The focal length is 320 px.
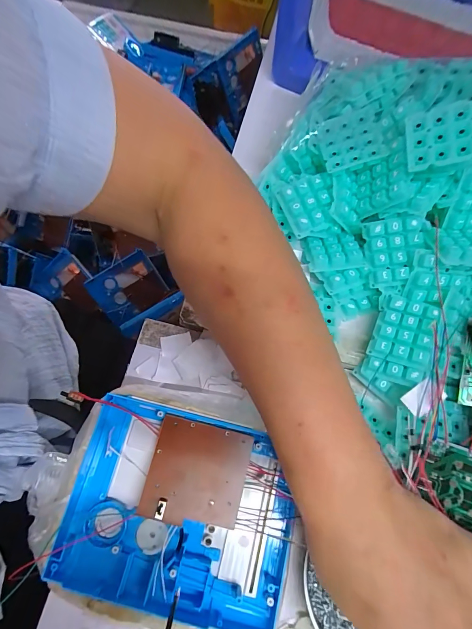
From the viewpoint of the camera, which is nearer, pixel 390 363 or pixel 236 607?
pixel 236 607

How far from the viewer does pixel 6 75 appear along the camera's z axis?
0.135 m

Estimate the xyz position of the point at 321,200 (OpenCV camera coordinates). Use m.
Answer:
(0.078, -0.101, 0.301)

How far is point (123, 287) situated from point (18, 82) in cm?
53.8

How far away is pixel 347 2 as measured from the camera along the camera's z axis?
0.377 meters

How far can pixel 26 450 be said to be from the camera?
0.718 feet

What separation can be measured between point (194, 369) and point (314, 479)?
0.531 feet

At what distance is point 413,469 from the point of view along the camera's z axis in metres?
0.228

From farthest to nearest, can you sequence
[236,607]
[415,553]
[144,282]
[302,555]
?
[144,282], [302,555], [236,607], [415,553]

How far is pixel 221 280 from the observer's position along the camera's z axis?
18.2cm

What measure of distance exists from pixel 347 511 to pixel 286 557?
10.2cm

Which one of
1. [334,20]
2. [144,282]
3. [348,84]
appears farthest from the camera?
[144,282]

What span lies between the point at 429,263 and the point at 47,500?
0.355 metres

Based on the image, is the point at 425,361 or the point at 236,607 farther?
the point at 425,361

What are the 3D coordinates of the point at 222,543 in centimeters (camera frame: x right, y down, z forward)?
(-1.0, 17.2, 21.9)

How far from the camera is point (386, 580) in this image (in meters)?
0.146

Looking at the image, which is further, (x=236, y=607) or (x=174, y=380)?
(x=174, y=380)

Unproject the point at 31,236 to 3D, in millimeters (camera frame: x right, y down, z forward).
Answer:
(-469, -173, 751)

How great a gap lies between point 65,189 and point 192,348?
0.168 meters

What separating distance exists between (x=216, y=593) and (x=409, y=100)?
0.428 metres

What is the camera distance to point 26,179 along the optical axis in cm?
15.0

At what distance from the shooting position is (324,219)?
302mm

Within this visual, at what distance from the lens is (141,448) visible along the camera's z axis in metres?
0.249
